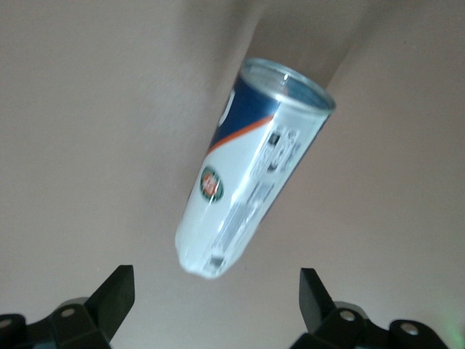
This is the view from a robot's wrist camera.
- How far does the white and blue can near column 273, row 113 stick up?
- It's 7.3 centimeters tall.
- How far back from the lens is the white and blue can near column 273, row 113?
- Roughly 17.9 centimeters.
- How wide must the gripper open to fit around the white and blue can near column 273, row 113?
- Approximately 6.5 centimeters.
